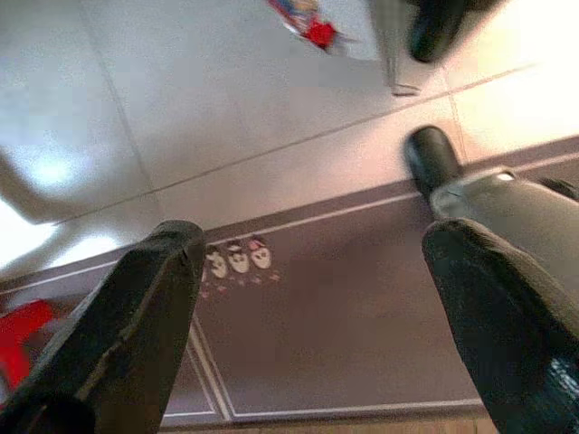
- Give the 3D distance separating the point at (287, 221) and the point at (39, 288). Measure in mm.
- 618 mm
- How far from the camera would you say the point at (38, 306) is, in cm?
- 84.5 cm
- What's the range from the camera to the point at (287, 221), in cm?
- 65.1 cm
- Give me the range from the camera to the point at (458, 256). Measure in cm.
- 8.4 cm
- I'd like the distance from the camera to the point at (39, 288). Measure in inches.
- 32.9 in
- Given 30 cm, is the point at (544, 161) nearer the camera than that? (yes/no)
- no
